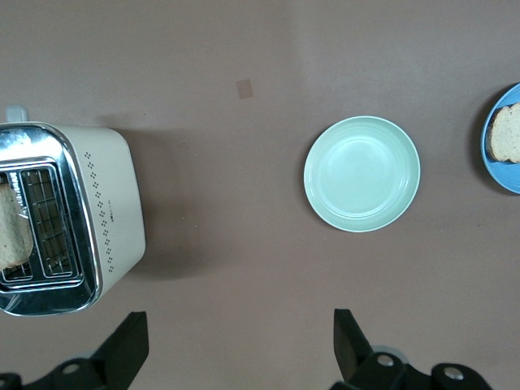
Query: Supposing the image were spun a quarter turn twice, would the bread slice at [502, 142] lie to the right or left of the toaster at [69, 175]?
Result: left
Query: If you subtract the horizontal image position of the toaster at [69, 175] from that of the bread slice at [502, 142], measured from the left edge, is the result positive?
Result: yes
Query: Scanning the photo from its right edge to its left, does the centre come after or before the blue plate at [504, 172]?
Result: after
